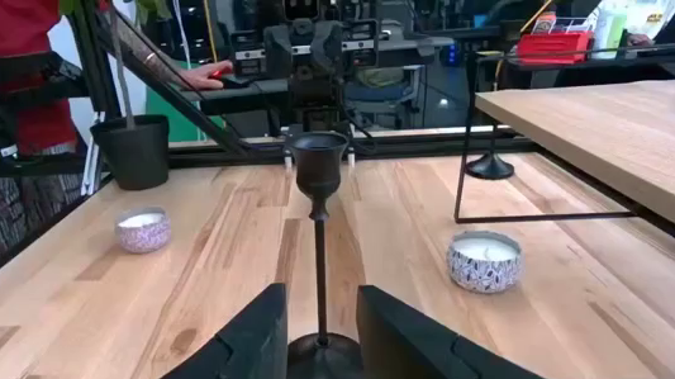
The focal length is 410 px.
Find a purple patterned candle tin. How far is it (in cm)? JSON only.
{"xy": [143, 223], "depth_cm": 46.8}
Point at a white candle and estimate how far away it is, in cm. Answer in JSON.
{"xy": [483, 247], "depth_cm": 37.3}
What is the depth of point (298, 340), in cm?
31.9
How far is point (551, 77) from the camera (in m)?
2.084
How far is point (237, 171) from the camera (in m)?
0.708
